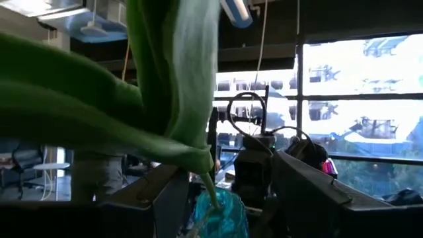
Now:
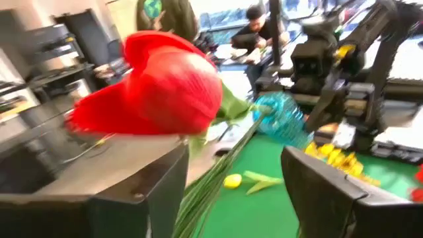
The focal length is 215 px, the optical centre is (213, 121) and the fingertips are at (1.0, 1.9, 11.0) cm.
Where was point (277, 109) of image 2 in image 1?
[225, 207]
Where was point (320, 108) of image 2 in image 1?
[266, 219]
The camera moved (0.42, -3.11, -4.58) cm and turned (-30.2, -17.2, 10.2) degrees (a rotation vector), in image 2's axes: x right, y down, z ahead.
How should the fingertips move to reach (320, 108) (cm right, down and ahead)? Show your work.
Same point in image 1: (266, 219)
Lens distortion: small
Without the rotation = (266, 219) rotated by (30.2, 17.2, -10.2) degrees = (343, 87)
Disparity in x = 343 - 320 = 23 px
Pixels from centre = 343 - 213 = 130 px
Depth = (focal length · move right - pixels from centre · move ahead) / disparity = (215 · 0.42 - 130 · (-4.58)) / 23 = (90.3 - (-595.4)) / 23 = 685.7 / 23 = 29.8 cm
Right of the camera ≈ 15.0 cm
Down from the camera ≈ -1.8 cm
Offset = (right, down, depth) - fingertips = (15.0, -1.8, 29.8) - (1.0, 1.9, 11.0) = (14.0, -3.7, 18.8) cm
Would the fingertips close on that exact spot? no
